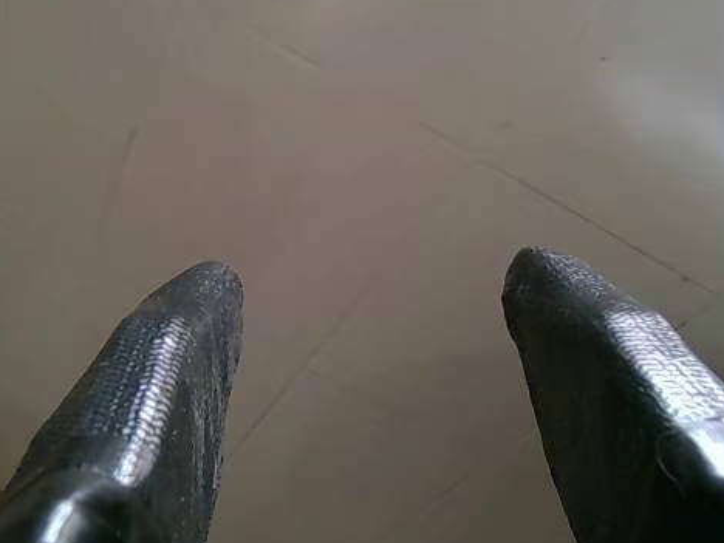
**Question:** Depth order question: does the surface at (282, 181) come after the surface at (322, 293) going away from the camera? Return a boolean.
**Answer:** false

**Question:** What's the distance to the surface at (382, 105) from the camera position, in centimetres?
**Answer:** 38.7 centimeters

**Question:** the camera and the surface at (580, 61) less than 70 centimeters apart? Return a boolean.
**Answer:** true

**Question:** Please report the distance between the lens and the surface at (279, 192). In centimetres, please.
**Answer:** 44.2 centimeters

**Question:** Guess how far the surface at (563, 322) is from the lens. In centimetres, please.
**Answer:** 8.1 centimeters

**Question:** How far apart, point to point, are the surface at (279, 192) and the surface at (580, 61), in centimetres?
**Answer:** 21.2 centimeters

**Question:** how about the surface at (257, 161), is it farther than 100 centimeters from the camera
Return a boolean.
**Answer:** false

